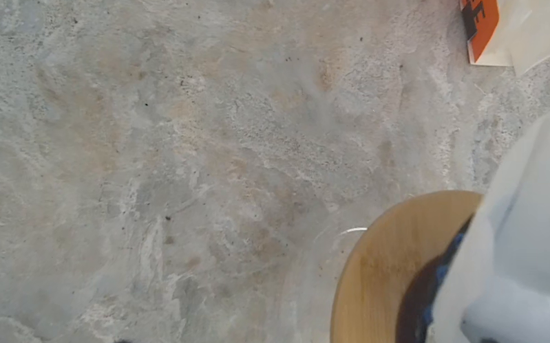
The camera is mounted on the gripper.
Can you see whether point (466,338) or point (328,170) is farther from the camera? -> point (328,170)
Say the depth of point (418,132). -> 0.313 m
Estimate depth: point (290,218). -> 0.290 m
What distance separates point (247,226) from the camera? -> 0.285 m
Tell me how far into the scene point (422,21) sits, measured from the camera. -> 0.325 m
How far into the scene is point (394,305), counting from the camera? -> 0.169 m
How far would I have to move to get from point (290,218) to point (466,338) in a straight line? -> 0.177 m
